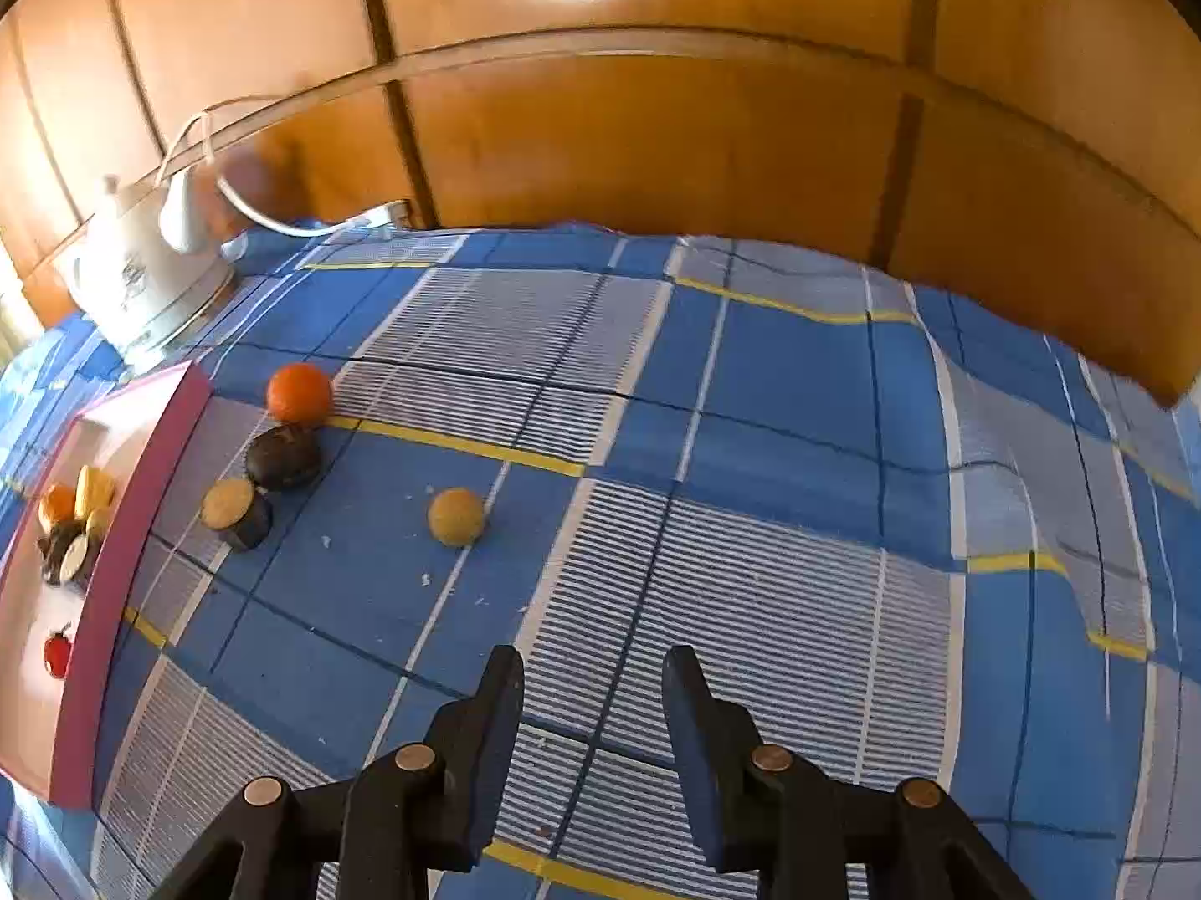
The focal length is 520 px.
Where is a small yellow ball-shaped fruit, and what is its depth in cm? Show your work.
Pixel: (457, 516)
Endpoints: (456, 487), (456, 548)
Span in pixels = 548 - 487 = 61 px
Physical span ≈ 2.5 cm
Distance = focal length * physical span / span in pixels = 520 * 2.5 / 61 = 21.3 cm
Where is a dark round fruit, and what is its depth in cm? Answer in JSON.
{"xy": [283, 457], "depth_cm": 22.4}
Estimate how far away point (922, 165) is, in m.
0.236
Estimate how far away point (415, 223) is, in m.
0.407
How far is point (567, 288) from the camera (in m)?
0.305
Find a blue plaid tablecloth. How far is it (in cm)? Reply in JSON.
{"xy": [771, 407], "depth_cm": 24.1}
